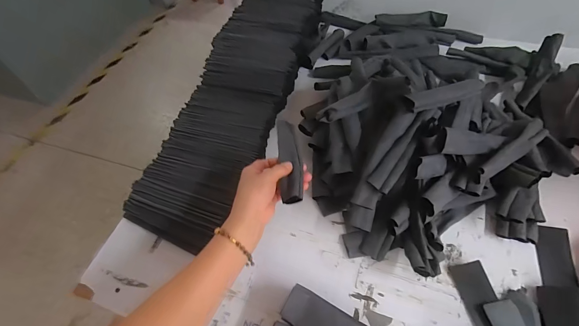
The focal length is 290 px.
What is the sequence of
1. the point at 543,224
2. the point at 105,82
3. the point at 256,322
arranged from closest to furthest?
1. the point at 256,322
2. the point at 543,224
3. the point at 105,82

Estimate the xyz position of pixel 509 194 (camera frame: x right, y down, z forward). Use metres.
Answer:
(0.359, 0.051, 0.479)

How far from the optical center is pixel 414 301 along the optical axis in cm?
44.1

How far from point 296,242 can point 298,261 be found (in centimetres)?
3.2

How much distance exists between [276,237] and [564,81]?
27.36 inches

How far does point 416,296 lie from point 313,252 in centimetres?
16.8

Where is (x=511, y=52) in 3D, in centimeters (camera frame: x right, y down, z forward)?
(49.3, -24.5, 65.3)

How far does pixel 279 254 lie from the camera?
0.49 meters

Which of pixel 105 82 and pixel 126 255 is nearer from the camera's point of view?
pixel 126 255

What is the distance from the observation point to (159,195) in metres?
0.53

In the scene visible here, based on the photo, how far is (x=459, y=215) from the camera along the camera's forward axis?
0.51 m

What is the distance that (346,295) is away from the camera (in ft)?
1.48

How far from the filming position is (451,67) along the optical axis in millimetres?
707

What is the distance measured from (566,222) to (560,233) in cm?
3.2

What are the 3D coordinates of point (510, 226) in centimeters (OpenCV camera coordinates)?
(35.3, 10.1, 46.9)

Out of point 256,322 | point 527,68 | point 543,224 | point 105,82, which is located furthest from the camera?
point 105,82

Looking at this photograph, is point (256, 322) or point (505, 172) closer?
point (256, 322)

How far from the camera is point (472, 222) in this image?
502 millimetres

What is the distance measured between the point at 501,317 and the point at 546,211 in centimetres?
20.7

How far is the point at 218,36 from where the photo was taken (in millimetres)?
696

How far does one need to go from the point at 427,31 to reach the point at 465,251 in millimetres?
572

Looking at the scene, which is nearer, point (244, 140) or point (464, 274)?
point (464, 274)

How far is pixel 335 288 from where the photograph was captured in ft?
1.50
